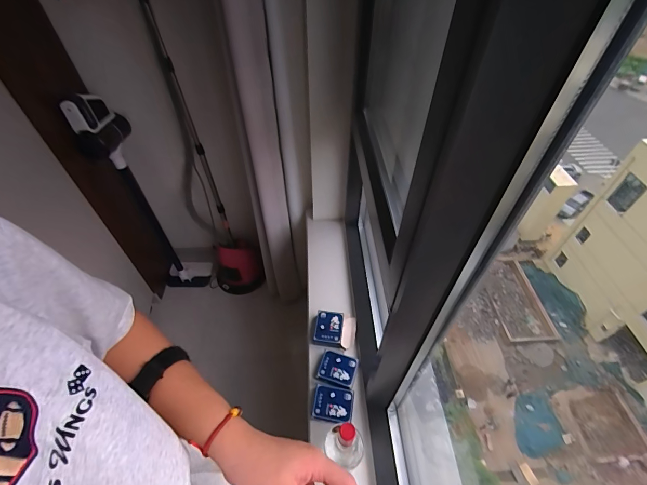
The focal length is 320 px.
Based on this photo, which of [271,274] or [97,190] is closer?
[97,190]

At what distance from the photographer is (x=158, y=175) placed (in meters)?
1.45

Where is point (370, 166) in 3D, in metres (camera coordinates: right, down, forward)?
(0.168, -0.272, 1.153)

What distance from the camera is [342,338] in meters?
0.99

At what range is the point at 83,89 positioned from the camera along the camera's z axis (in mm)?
1083

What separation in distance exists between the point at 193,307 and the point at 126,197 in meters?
0.69

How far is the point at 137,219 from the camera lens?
4.738 feet

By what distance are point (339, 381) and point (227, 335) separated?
105.6 centimetres

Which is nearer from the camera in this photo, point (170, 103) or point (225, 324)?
point (170, 103)

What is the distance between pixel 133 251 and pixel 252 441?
160.8cm

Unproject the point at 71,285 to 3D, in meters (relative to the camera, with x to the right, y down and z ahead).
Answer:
(-0.216, 0.037, 0.275)

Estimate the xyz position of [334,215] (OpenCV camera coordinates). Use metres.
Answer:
(0.047, -0.111, 1.321)

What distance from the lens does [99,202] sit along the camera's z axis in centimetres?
134.9

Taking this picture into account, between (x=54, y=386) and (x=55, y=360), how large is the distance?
16 millimetres

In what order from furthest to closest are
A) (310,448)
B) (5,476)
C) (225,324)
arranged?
(225,324)
(310,448)
(5,476)

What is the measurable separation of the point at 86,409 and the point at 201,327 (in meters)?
1.65

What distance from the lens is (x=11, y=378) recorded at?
19.3cm

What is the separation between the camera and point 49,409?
0.21m

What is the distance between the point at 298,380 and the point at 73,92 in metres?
1.52

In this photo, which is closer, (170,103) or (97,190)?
(170,103)

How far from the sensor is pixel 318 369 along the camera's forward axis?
2.970 feet

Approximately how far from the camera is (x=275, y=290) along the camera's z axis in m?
1.71

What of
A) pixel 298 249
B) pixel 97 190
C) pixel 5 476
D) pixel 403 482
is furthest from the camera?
pixel 298 249
